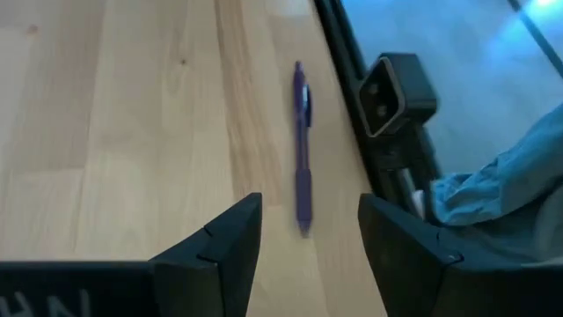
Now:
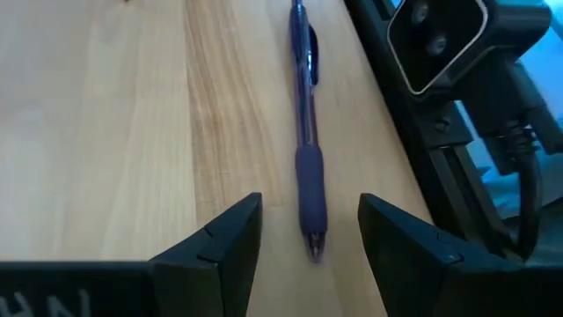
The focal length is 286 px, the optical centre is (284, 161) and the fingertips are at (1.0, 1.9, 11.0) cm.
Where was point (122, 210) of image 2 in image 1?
[190, 212]
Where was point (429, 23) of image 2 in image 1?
[378, 97]
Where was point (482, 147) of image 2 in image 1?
[407, 172]
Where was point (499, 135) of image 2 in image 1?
[413, 166]
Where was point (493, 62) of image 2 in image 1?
[409, 126]
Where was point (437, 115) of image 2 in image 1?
[385, 150]
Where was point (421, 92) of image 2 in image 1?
[374, 136]
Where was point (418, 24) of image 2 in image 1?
[373, 94]
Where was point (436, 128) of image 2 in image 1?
[384, 158]
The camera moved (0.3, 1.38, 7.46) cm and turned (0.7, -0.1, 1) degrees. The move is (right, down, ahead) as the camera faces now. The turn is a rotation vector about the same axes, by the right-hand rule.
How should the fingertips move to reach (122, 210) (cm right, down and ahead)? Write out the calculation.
In image 1: (190, 212)
Lens distortion: small
Corrected for the turn = (190, 212) rotated by (-0.7, 0.1, -1) degrees = (191, 217)
Disparity in x = 191 - 122 = 69 px
Pixels from centre = 191 - 284 = -93 px
Depth = (focal length × move right - pixels from centre × move ahead) / disparity = (286 × 0.3 - (-93) × 7.46) / 69 = (85.8 - (-693.78)) / 69 = 779.58 / 69 = 11.3 cm
Right of the camera = (x - centre x) × depth / focal length = (122 - 284) × 11.3 / 286 = -6.4 cm
Down from the camera = (y - centre y) × depth / focal length = (210 - 161) × 11.3 / 286 = 1.9 cm
Offset = (right, down, depth) - fingertips = (-6.4, 1.9, 11.3) - (1.0, 1.9, 11.0) = (-7.4, 0.0, 0.3) cm
Would the fingertips close on that exact spot? no
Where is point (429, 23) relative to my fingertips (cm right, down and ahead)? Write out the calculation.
In image 1: (378, 97)
Lens distortion: small
Corrected for the turn = (378, 97) rotated by (-0.7, 0.1, -1) degrees = (377, 99)
Disparity in y = 99 - 23 = 76 px
Pixels from centre = 99 - 161 = -62 px
Depth = (focal length × move down - pixels from centre × move ahead) / disparity = (286 × 1.38 - (-62) × 7.46) / 76 = (394.68 - (-462.52)) / 76 = 857.2 / 76 = 11.3 cm
Right of the camera = (x - centre x) × depth / focal length = (429 - 284) × 11.3 / 286 = 5.7 cm
Down from the camera = (y - centre y) × depth / focal length = (23 - 161) × 11.3 / 286 = -5.5 cm
Offset = (right, down, depth) - fingertips = (5.7, -5.5, 11.3) - (1.0, 1.9, 11.0) = (4.7, -7.4, 0.3) cm
Would the fingertips close on that exact spot? no
